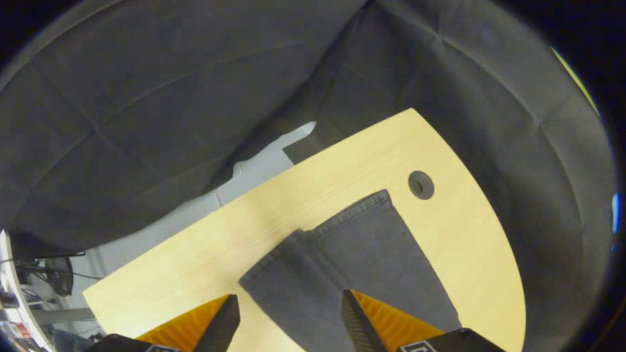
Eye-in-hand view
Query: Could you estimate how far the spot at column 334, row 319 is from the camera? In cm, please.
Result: Its depth is about 26.3 centimetres.
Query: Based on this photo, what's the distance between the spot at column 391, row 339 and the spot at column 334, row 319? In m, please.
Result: Around 0.250 metres.
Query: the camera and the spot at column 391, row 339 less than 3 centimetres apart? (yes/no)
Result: No
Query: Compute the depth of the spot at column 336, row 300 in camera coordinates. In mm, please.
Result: Approximately 274 millimetres.
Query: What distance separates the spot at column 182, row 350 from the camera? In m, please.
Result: Depth: 0.051 metres.
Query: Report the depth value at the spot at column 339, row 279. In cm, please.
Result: Its depth is about 28.7 centimetres.
